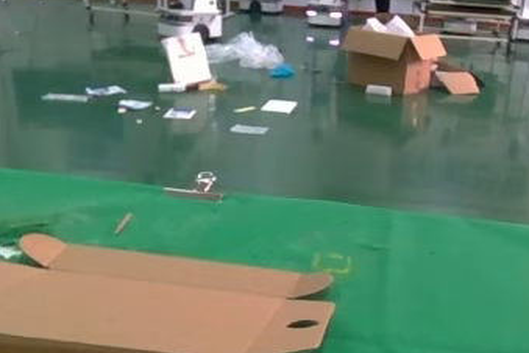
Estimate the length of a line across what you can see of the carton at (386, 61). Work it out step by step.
Actual size ≈ 57.2 cm
Opposite edges: (348, 57), (431, 66)
Apparent size = √((431 − 348)² + (66 − 57)²) = 83 px
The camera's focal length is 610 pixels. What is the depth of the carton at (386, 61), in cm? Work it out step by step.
Depth = focal length × actual size ÷ apparent size = 610 × 57.2 ÷ 83 = 420.4 cm
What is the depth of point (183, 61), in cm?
383.5
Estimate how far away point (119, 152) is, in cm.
294.4
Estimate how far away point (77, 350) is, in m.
0.39
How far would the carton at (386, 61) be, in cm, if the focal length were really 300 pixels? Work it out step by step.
Depth = focal length × actual size ÷ apparent size = 300 × 57.2 ÷ 83 = 206.7 cm
